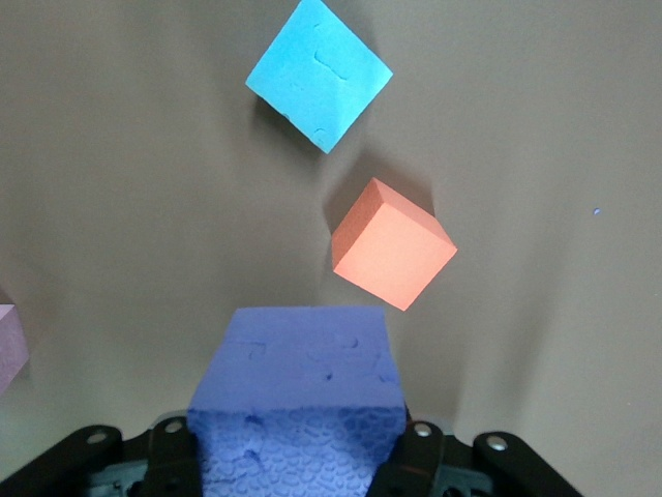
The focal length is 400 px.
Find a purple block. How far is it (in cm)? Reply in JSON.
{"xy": [12, 341], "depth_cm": 34.9}
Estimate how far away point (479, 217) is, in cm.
32.1
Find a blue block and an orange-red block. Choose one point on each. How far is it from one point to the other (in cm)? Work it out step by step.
Blue block: at (318, 75), depth: about 22.1 cm
Orange-red block: at (389, 247), depth: about 26.5 cm
Difference across the image: about 10.5 cm
Depth difference = 26.5 - 22.1 = 4.4 cm
Total distance = sqrt(difference across the image^2 + depth difference^2) = sqrt(10.5^2 + 4.4^2) = 11.4 cm
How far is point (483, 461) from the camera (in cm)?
10.3
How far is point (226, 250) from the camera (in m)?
0.331
